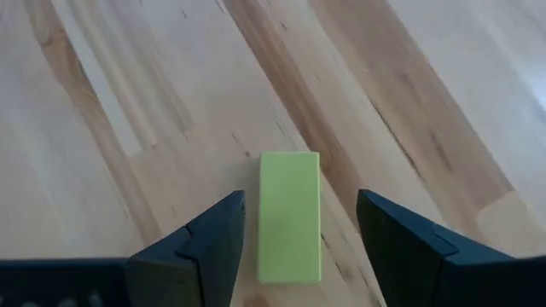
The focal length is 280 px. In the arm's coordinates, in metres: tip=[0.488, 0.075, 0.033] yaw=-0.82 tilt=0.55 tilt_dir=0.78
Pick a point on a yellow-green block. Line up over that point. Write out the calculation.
Yellow-green block: pixel (290, 216)
Going straight down, the gripper lands at: (301, 203)
Error right in the image ~ -0.005 m
Error up in the image ~ -0.006 m
Image right, in the arm's axes = (cos(yaw), sin(yaw)) = (cos(-0.82), sin(-0.82)) = (0.682, -0.731)
Image up, in the arm's axes = (-sin(yaw), cos(yaw)) = (0.731, 0.682)
Move = error right * image right + error up * image up = -0.005 * (0.682, -0.731) + (-0.006) * (0.731, 0.682) = (-0.008, 0.000) m
Goal = tip + move = (0.488, 0.075) + (-0.008, 0.000) = (0.480, 0.075) m
Length of the move = sqrt((-0.008)**2 + 0.000**2) = 0.008 m
Lined up already (within 0.02 m)? 0.008 < 0.02, so yes
